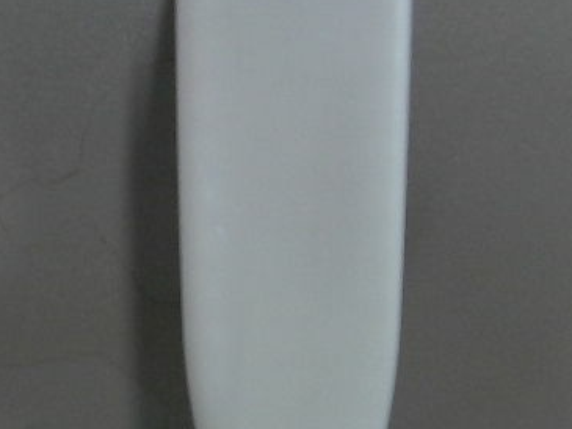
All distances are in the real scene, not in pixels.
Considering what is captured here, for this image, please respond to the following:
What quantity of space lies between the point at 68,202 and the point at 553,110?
0.14 m

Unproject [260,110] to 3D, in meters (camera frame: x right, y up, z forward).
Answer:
(-0.004, 0.016, 0.113)

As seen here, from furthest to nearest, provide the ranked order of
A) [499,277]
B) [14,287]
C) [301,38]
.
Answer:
[499,277] > [14,287] > [301,38]

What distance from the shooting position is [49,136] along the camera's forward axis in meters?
0.19

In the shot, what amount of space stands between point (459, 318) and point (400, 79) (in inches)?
4.18

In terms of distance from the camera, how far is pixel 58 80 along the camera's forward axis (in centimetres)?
18.7

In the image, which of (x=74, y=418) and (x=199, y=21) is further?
(x=74, y=418)

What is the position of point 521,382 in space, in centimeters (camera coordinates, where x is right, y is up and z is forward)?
(6.6, -4.7, 20.9)

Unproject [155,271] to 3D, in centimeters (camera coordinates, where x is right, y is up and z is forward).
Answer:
(-3.5, -1.5, 19.2)

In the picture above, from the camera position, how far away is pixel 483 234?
20.7cm

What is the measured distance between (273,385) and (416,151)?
0.10 metres

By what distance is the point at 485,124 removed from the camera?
0.21 metres

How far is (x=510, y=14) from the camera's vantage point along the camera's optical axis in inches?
8.20

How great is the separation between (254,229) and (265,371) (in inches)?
0.93

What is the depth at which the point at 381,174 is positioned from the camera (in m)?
0.12

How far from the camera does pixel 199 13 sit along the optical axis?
0.11 metres

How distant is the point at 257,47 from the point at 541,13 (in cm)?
12.7

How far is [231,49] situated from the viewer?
0.370ft

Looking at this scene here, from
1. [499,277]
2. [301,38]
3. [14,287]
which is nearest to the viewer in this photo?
[301,38]

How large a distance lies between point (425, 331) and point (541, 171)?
5.5 cm

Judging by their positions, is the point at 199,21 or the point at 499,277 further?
the point at 499,277

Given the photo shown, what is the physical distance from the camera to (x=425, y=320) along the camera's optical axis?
0.20 meters

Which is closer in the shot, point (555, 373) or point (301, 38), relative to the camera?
point (301, 38)
